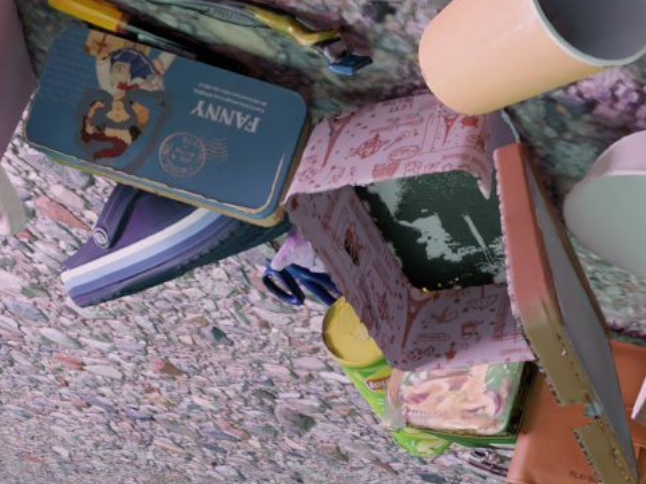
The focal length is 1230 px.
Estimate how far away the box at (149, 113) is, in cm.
78.2
